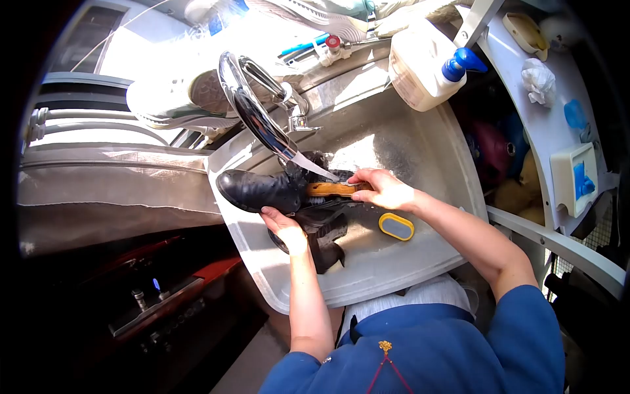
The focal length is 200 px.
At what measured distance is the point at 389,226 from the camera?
58.8cm

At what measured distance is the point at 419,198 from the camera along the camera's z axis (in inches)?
12.45

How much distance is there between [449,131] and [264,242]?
2.045 ft

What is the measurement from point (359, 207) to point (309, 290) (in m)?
0.334

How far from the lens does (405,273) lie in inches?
19.00

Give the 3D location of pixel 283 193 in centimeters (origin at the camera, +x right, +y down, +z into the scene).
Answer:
(-8.1, -2.3, 37.6)

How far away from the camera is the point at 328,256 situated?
0.626 metres

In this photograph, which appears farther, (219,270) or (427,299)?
(219,270)

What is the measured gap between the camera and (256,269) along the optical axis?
56.2cm

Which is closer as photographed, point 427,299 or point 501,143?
point 501,143

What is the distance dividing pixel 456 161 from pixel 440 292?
34.5 centimetres

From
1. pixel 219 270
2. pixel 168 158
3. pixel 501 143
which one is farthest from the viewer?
pixel 219 270

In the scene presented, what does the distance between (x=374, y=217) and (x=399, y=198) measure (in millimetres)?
315

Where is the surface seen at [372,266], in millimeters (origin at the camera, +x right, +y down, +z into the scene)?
(141, 184, 585)

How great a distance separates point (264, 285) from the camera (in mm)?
563

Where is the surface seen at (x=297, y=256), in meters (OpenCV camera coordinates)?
(-0.060, 0.105, 0.408)

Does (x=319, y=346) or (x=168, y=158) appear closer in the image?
(x=319, y=346)

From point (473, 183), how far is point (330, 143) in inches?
17.32

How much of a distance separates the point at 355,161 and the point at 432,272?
0.410m

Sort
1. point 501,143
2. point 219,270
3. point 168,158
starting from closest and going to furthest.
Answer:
point 501,143, point 168,158, point 219,270

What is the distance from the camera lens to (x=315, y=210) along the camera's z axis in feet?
1.290

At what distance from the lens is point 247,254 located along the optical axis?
558mm

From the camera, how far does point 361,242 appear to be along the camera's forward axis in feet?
2.228
